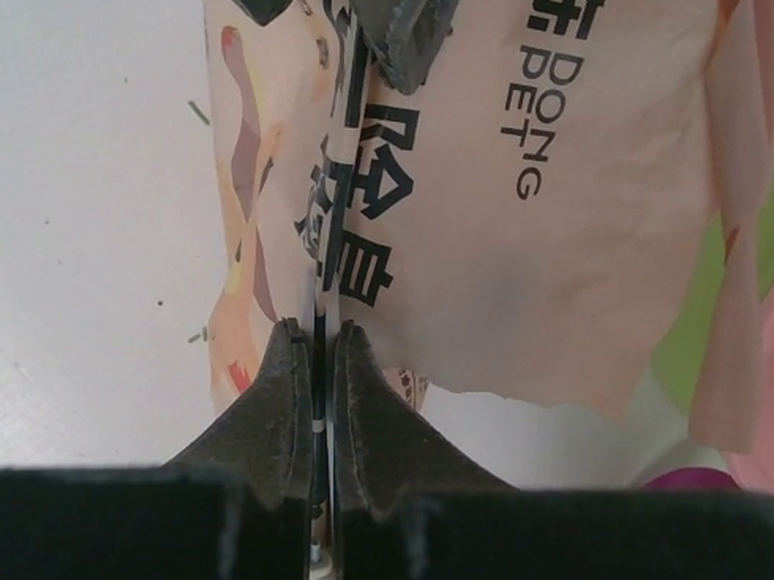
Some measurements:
Is the bag located at column 515, row 206 on the left or right of the gripper as seen in the photo?
right
Distance of the bag located at column 515, row 206 from the lens in centimetres? Leave out the unit.
14.5
